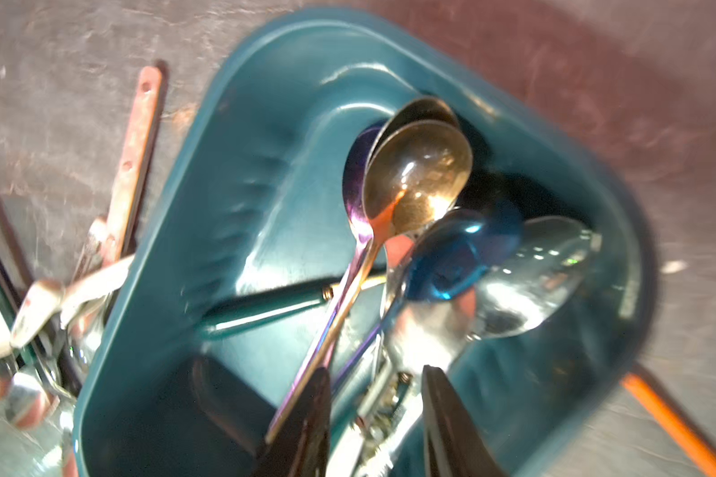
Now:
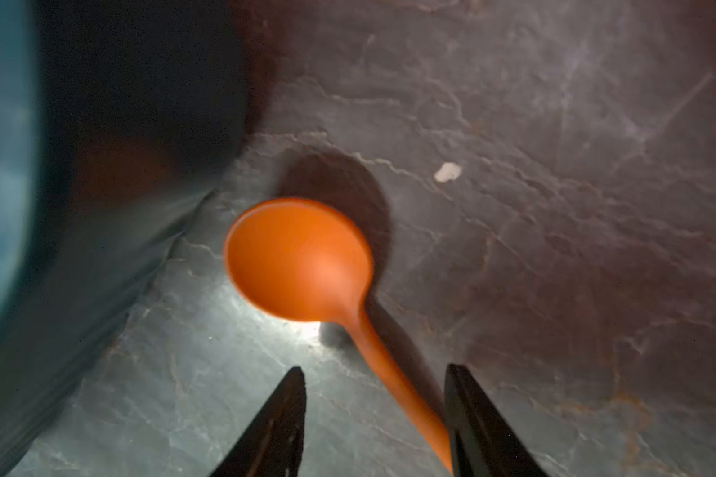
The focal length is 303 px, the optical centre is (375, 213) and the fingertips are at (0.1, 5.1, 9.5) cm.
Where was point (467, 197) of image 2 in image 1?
[689, 280]
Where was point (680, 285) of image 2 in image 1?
out of view
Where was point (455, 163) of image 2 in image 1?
[677, 261]
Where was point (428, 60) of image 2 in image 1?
[651, 205]
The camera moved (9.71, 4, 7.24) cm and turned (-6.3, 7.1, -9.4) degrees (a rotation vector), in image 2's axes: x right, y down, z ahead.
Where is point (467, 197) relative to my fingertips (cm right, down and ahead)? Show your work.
Same point in image 1: (689, 280)
Lens distortion: small
Corrected for the turn = (689, 280) rotated by (6.3, -7.1, 9.4) degrees = (603, 282)
Parallax in x = 603 − 467 = 136 px
Pixels from centre = 603 − 375 = 228 px
Depth = (focal length × move right − pixels from centre × move ahead) / parallax = (303 × 9.71 − 228 × 7.24) / 136 = (2942.13 − 1650.72) / 136 = 1291.41 / 136 = 9.5 cm
Right of the camera = (x − centre x) × depth / focal length = (467 − 375) × 9.5 / 303 = 2.9 cm
Down from the camera = (y − centre y) × depth / focal length = (197 − 213) × 9.5 / 303 = -0.5 cm
From the fingertips = (right, down, depth) − fingertips = (2.9, -0.5, 9.5) − (0.1, 5.1, 9.5) = (2.8, -5.6, 0.0) cm
Between the fingers? no
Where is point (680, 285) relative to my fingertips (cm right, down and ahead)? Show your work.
Same point in image 1: out of view, so can't triangulate
Estimated depth ≈ 9.1 cm
Right of the camera ≈ 9.2 cm
Down from the camera ≈ 2.0 cm
From the fingertips = (right, down, depth) − fingertips = (9.2, 2.0, 9.1) − (0.1, 5.1, 9.5) = (9.1, -3.1, -0.4) cm
Between the fingers? no
